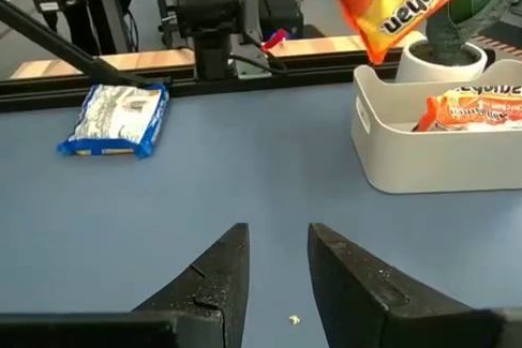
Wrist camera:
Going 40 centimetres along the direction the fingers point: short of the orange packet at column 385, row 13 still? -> No.
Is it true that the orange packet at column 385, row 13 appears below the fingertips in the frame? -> No.
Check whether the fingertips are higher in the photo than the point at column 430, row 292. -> Yes.
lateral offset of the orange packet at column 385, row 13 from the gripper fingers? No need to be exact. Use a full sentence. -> Centering the tool tip on the orange packet at column 385, row 13 calls for a sideways translation of 9 centimetres to the right.
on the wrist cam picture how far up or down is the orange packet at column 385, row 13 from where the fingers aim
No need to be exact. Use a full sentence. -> The vertical component of the orange packet at column 385, row 13's offset from the gripper axis, in the wrist image, is 8 centimetres up.
